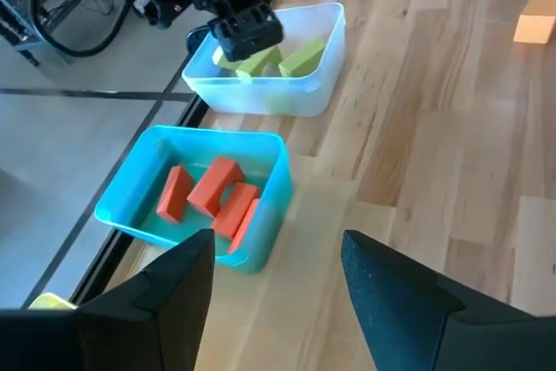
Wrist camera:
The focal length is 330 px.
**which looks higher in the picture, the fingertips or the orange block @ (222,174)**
the orange block @ (222,174)

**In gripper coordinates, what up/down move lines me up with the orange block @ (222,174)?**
0.052 m down

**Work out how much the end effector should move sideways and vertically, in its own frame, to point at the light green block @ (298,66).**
0.043 m to the right, then 0.057 m up

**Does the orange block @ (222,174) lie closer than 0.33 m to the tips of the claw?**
yep

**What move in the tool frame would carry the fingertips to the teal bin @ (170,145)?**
0.114 m to the left, then 0.035 m down, then 0.308 m forward

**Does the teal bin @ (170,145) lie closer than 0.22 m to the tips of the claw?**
nope

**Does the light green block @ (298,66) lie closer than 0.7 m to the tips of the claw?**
yep

